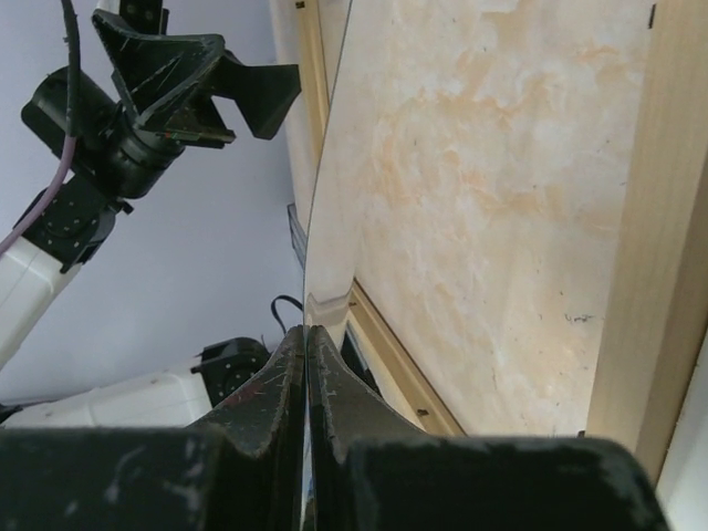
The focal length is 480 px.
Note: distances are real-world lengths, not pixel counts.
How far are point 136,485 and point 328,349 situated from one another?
9.0 centimetres

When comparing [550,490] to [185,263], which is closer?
[550,490]

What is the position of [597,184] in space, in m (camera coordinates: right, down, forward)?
(0.063, -0.021, 0.128)

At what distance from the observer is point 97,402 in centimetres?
44.3

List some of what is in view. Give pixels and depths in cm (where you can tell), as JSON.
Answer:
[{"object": "thin clear pane", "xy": [324, 220]}, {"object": "rail", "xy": [693, 220], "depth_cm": 9.2}]

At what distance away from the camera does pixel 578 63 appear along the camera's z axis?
12.5cm

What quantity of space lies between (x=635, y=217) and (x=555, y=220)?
0.143ft

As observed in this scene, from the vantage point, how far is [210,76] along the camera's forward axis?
16.40 inches

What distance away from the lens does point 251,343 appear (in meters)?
0.484

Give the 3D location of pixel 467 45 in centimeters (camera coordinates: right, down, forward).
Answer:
(4.0, -7.8, 17.2)

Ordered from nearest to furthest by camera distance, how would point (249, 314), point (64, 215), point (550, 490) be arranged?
point (550, 490) → point (64, 215) → point (249, 314)

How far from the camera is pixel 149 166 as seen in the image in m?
0.415

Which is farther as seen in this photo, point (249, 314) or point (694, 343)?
point (249, 314)

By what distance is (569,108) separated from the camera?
0.132 metres

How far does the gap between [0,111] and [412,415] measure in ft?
1.928

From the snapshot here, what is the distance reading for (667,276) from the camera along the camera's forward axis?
0.100 m

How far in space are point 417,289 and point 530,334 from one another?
0.105 meters

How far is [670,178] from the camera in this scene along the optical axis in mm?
94
